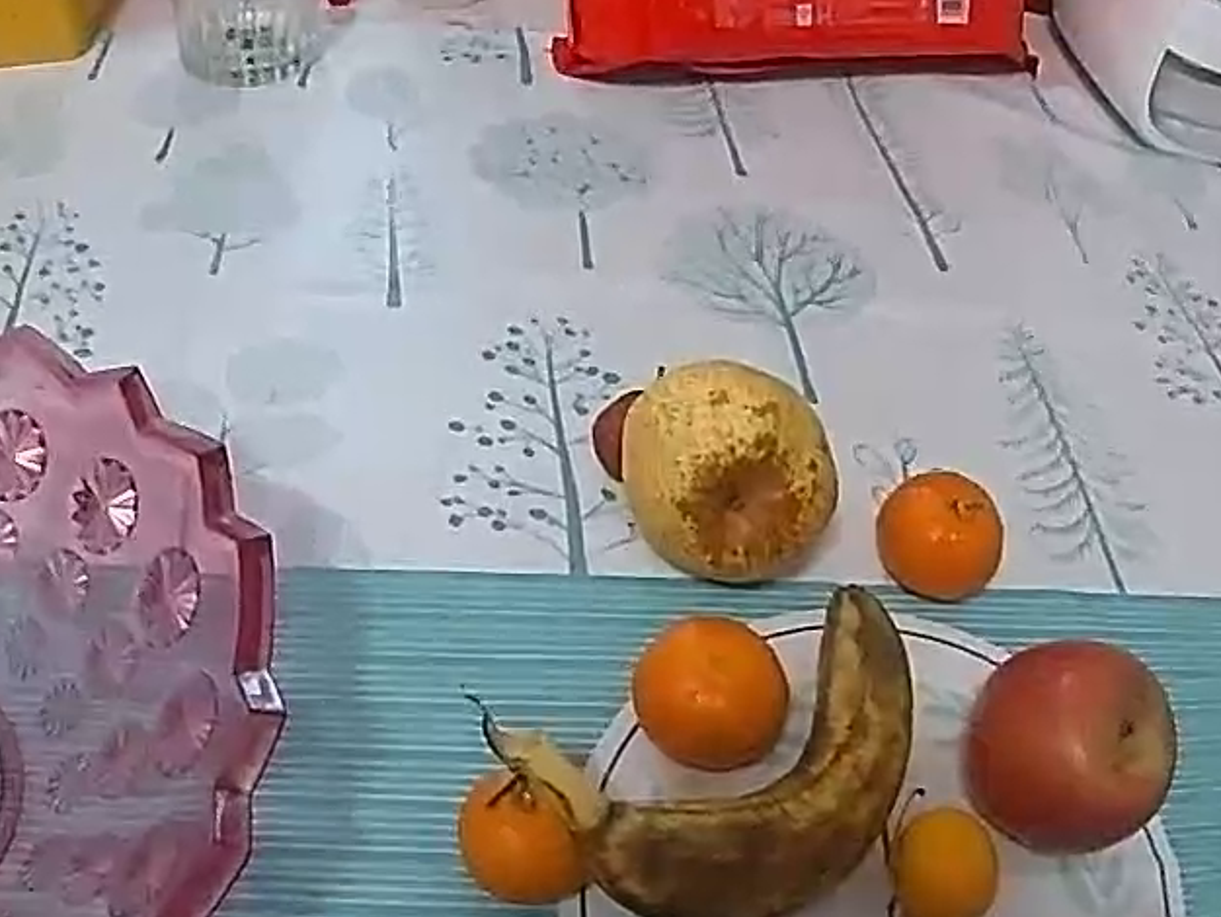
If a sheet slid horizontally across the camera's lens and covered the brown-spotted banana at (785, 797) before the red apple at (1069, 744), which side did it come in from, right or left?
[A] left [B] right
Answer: A
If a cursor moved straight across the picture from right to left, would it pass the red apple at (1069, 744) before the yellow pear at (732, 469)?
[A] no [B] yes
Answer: B
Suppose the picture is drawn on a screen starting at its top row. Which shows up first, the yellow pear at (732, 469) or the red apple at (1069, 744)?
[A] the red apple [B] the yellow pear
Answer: B
